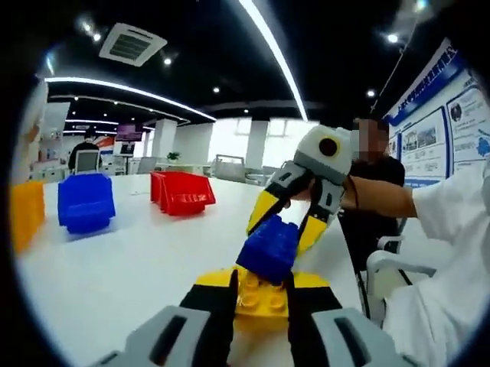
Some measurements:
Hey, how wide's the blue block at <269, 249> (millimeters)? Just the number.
32

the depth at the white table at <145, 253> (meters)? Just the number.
0.159

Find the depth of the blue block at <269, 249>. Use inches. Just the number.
3.8

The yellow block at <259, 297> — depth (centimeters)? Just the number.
8.4

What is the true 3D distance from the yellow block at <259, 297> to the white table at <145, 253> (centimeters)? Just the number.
16.0

